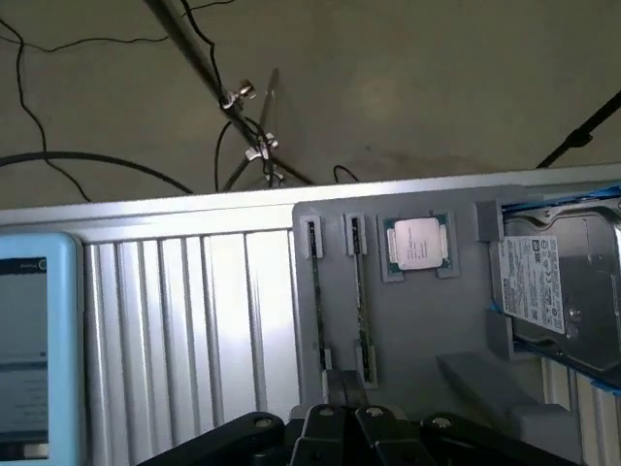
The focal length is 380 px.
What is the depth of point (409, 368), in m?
0.330
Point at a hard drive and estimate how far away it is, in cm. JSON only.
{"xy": [583, 340], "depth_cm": 21.7}
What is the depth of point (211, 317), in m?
0.341
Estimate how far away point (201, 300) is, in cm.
34.1
